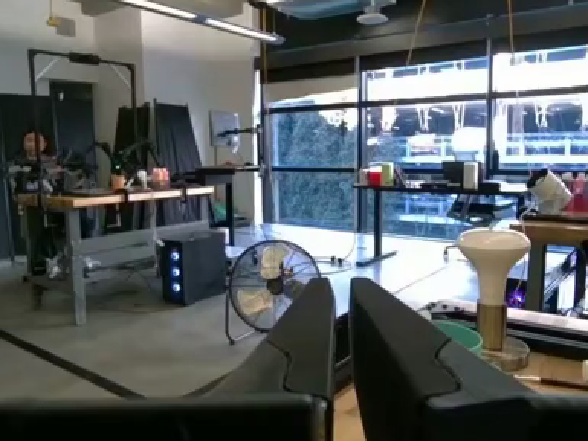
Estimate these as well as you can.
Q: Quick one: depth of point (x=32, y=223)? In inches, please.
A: 145.6 in.
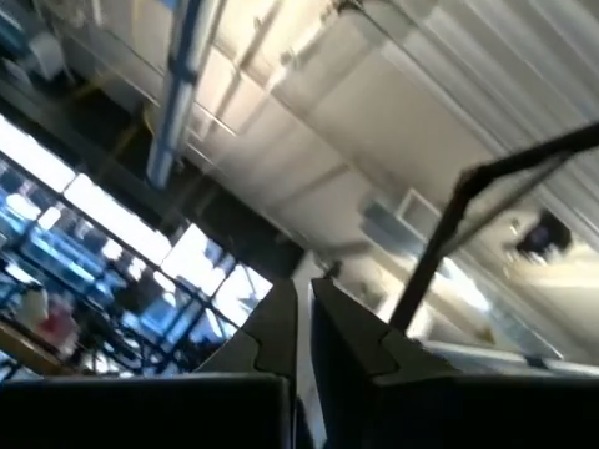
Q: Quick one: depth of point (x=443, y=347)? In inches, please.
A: 147.4 in.
